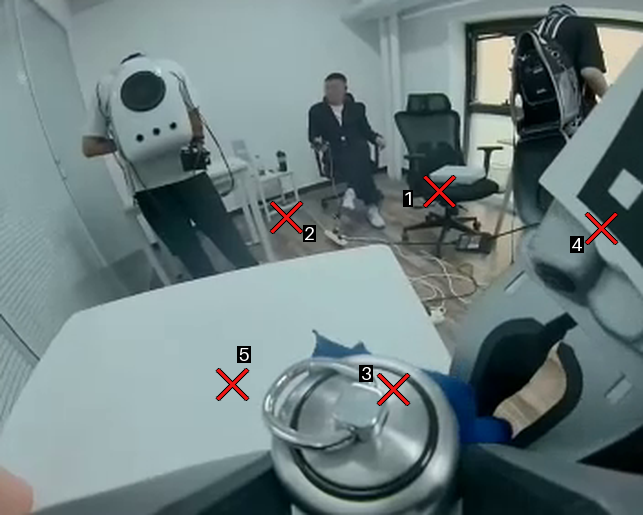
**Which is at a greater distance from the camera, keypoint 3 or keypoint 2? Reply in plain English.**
Keypoint 2.

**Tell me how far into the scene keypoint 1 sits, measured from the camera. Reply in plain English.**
It's roughly 162.9 centimeters from the lens.

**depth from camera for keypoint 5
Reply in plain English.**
Close to 24.0 centimeters.

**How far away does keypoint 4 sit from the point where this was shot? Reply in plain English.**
I'd say 5.5 centimeters.

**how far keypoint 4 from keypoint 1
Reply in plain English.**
About 175.2 centimeters, straight-line.

